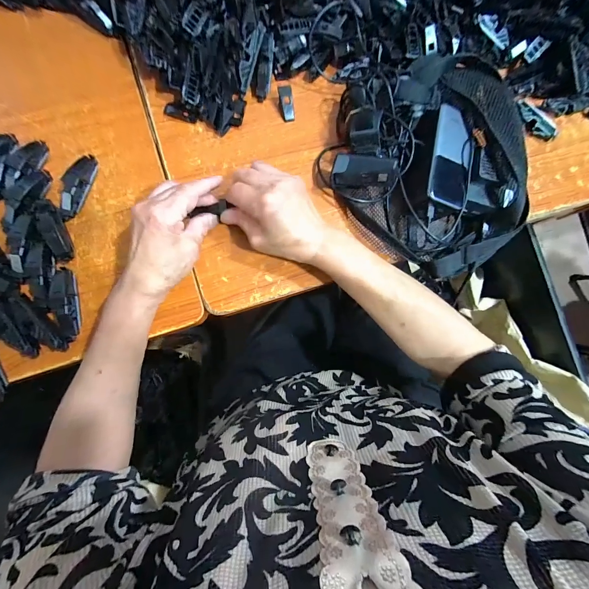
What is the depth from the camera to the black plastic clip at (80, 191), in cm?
34.2
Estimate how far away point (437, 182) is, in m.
0.34
